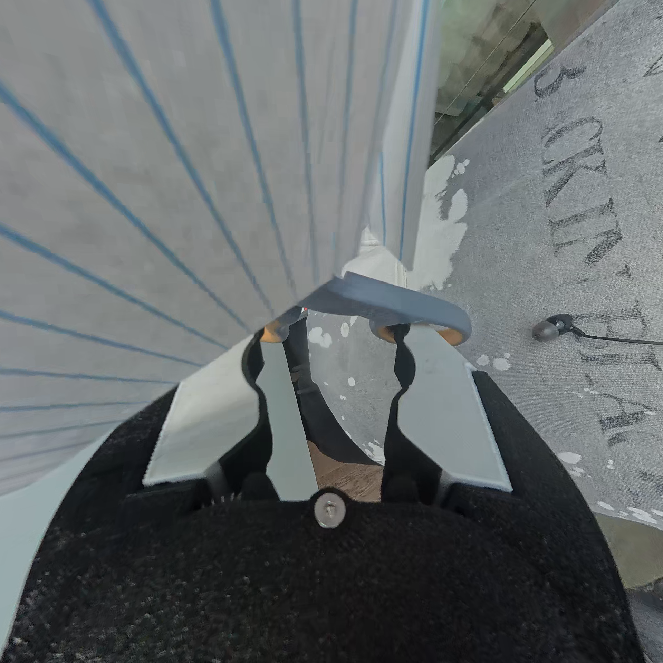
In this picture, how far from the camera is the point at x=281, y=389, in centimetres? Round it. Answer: Roughly 52 centimetres from the viewpoint.
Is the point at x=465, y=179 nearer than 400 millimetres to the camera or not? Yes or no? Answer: yes
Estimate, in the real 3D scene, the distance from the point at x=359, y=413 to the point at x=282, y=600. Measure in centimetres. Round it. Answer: I get 29 centimetres.
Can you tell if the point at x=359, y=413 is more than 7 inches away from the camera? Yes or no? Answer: yes
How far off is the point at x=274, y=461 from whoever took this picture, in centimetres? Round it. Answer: Somewhere near 48 centimetres.
